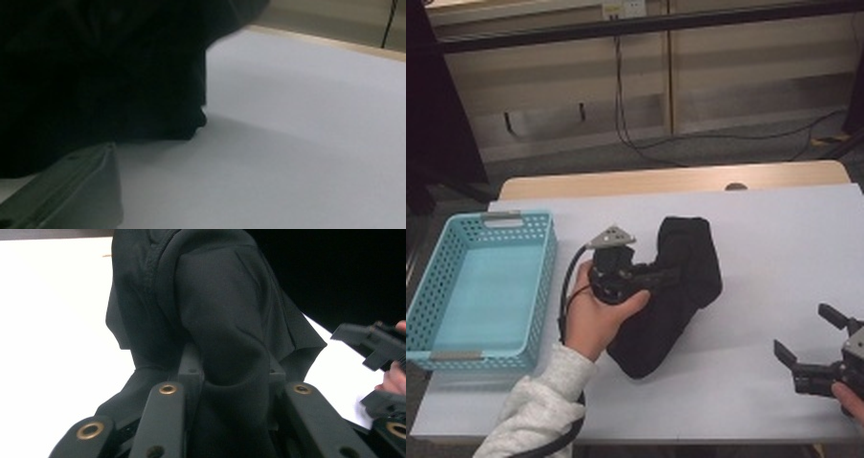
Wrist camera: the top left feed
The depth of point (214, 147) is 27.0 centimetres.
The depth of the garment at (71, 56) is 21.5 centimetres.
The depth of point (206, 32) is 23.0 centimetres.
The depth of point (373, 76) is 36.9 centimetres.
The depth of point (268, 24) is 171.5 centimetres.
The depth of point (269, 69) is 40.1 centimetres.
